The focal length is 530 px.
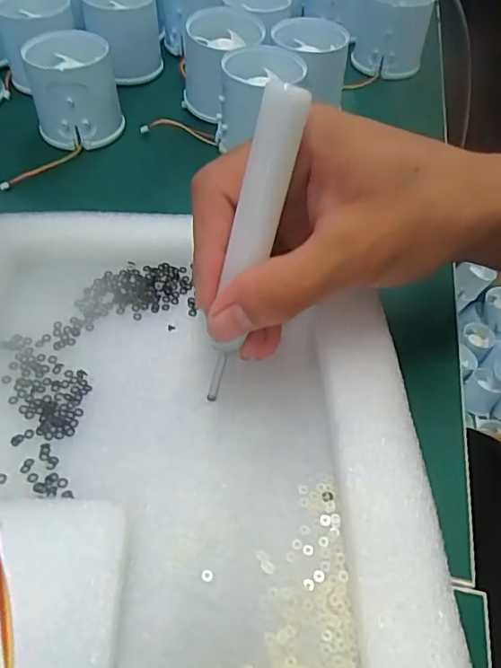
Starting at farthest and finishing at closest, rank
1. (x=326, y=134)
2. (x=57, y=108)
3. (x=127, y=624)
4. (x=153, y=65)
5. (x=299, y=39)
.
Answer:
(x=153, y=65)
(x=299, y=39)
(x=57, y=108)
(x=326, y=134)
(x=127, y=624)

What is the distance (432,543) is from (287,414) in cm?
7.3

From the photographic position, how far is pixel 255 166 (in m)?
0.182

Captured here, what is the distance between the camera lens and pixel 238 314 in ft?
0.606

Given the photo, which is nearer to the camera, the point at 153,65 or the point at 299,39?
the point at 299,39

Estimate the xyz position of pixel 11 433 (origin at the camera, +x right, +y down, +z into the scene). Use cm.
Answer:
(-9.1, 3.8, 20.2)

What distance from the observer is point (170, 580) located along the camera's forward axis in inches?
6.81

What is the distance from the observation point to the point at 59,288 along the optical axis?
0.246m

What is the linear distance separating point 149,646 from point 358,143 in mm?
178

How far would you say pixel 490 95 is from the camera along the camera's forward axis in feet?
2.627

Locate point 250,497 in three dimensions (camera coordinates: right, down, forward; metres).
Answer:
(0.000, 0.059, 0.191)

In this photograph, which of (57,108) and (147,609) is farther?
(57,108)

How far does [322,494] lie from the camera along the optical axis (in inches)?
7.53

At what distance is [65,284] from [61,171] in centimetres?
13.5

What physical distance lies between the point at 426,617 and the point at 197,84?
33.3 centimetres

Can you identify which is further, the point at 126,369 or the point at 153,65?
the point at 153,65

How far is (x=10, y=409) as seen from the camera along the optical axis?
208 millimetres

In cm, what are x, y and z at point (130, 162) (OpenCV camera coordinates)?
(-8.0, -11.5, 35.4)

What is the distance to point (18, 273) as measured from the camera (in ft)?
0.809

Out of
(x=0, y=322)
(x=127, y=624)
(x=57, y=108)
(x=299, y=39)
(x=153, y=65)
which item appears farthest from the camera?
(x=153, y=65)

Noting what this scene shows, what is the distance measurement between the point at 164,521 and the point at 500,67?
2.697 feet

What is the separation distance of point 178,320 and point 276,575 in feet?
0.380

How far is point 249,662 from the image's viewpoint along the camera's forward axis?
0.159 metres
